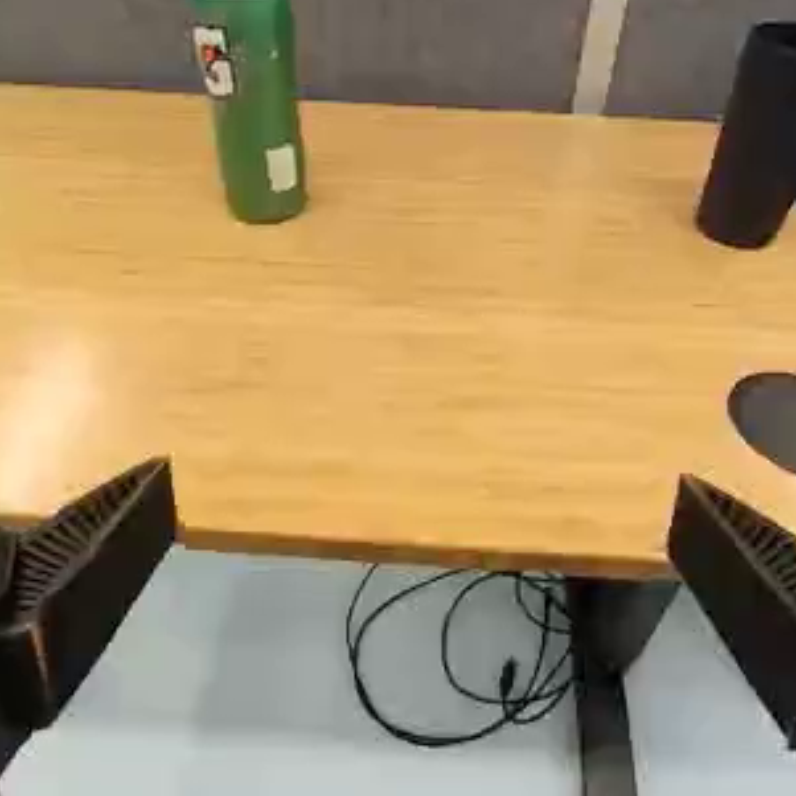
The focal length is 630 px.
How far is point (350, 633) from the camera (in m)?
0.96
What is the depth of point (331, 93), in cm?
82.2
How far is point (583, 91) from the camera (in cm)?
80.0
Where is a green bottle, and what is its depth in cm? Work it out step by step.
Position in the image: (241, 3)
Opposite edges: (205, 78), (294, 70)
Apparent span = √((294 − 205)² + (78 − 70)²) = 89 px
Physical span ≈ 6.9 cm
Distance from the camera = focal length × physical span / apparent span = 630 × 6.9 / 89 = 48.8 cm
